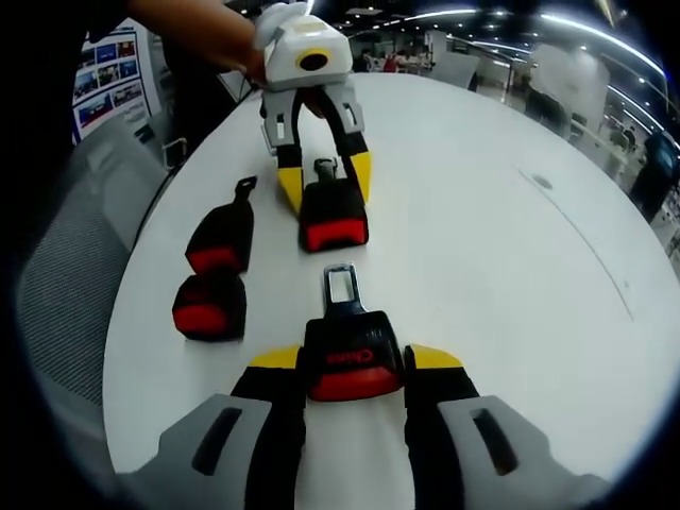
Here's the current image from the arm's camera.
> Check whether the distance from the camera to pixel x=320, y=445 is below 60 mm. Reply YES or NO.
NO
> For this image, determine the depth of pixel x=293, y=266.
185 mm
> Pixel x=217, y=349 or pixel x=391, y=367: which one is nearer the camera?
pixel x=391, y=367
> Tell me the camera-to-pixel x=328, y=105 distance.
179 mm
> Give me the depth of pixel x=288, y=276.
179 mm
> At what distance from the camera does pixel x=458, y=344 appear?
132 mm
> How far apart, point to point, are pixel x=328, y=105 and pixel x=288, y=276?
161 mm
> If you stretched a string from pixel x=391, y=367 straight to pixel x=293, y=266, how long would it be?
117 mm
